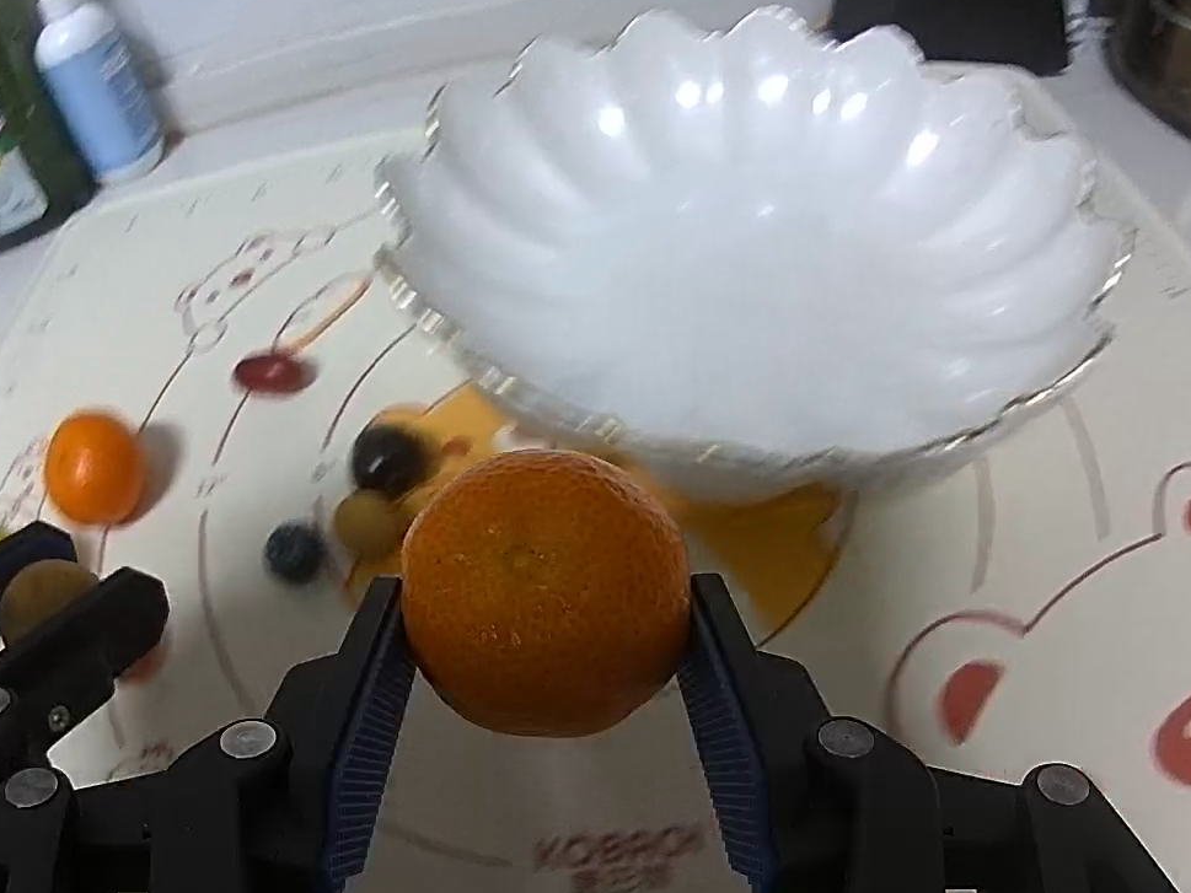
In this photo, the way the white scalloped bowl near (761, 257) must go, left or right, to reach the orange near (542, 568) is left.
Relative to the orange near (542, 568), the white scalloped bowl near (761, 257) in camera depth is farther.
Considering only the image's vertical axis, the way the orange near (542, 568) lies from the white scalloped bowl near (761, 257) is down.
